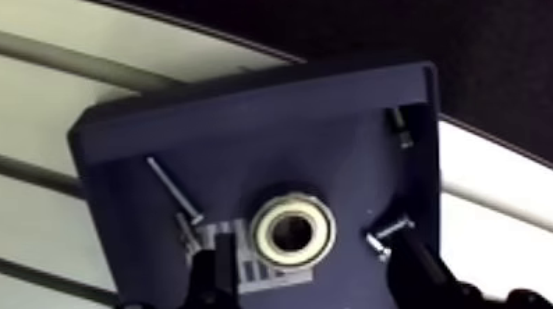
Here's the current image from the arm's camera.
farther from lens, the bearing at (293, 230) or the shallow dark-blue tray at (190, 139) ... The bearing.
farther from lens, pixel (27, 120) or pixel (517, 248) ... Pixel (517, 248).
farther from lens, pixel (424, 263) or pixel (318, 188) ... Pixel (318, 188).
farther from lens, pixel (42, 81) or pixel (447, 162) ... Pixel (447, 162).
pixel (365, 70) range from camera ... 6.8 in.
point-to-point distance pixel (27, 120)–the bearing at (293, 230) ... 4.5 in.
